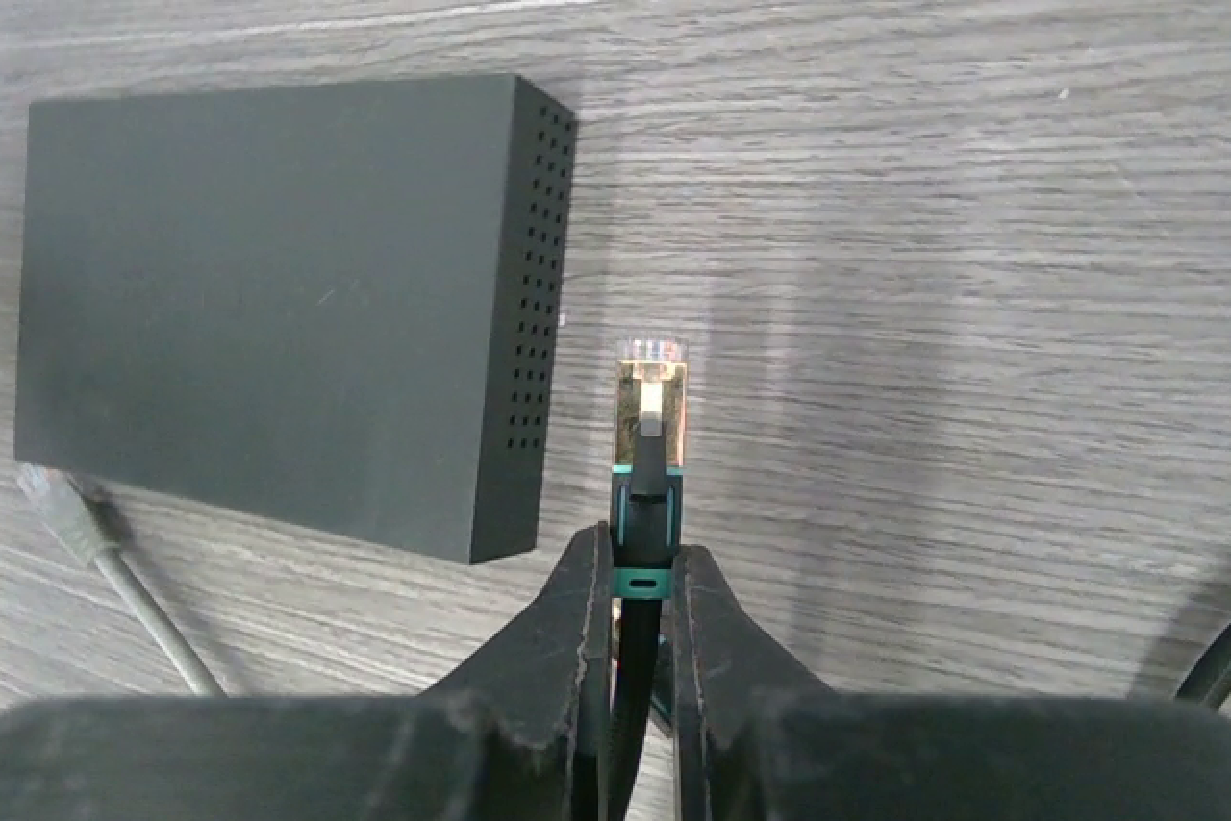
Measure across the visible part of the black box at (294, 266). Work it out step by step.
True size ≈ 9.7 cm
Endpoints: (283, 517), (303, 87)
Apparent size = sqrt((303 - 283)^2 + (517 - 87)^2) = 430 px
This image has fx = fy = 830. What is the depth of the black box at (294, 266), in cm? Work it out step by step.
Distance = focal length * true size / apparent size = 830 * 9.7 / 430 = 18.7 cm
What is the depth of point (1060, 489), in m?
0.15
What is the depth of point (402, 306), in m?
0.17
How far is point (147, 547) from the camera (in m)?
0.25
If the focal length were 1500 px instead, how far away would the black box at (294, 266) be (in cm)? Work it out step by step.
Distance = focal length * true size / apparent size = 1500 * 9.7 / 430 = 33.8 cm
